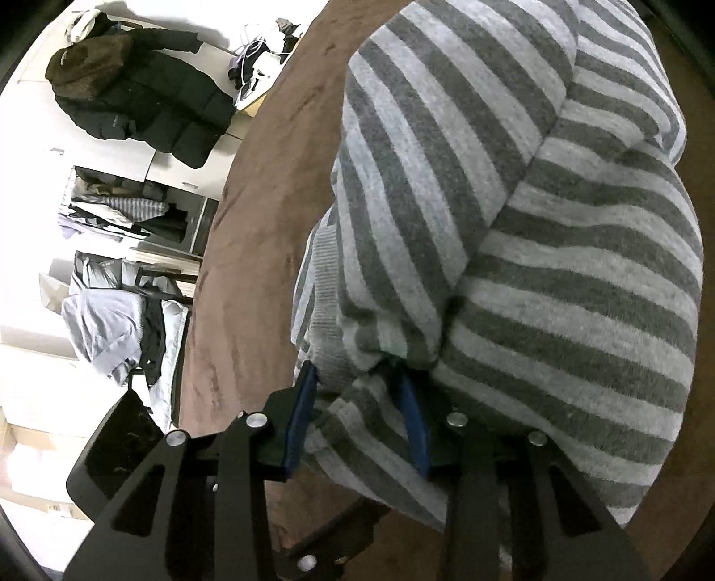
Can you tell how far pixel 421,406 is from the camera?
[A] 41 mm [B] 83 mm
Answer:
[B] 83 mm
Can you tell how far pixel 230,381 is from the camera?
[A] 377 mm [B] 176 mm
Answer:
[A] 377 mm
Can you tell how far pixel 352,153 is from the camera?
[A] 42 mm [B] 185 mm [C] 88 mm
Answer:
[C] 88 mm
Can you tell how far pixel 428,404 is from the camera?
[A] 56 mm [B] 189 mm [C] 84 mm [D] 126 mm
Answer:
[C] 84 mm
